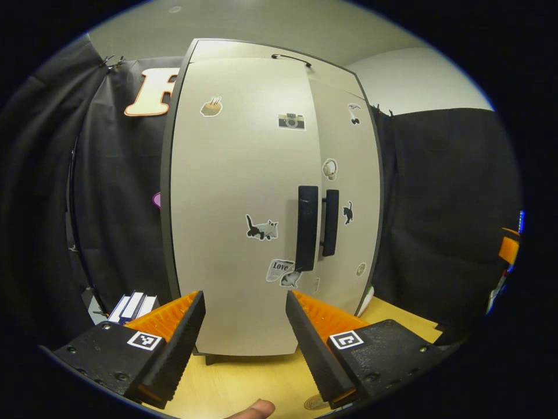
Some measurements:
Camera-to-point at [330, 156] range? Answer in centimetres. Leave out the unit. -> 38.1
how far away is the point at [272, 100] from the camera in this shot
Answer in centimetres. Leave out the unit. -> 31.6
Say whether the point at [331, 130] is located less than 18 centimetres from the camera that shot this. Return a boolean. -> false
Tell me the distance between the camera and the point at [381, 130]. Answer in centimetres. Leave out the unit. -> 105.7
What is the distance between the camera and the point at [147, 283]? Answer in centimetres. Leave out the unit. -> 53.0
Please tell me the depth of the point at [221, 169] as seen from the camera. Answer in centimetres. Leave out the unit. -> 29.2
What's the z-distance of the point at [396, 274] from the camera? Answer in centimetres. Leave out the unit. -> 107.9
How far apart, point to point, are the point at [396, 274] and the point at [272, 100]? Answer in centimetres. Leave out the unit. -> 138.9
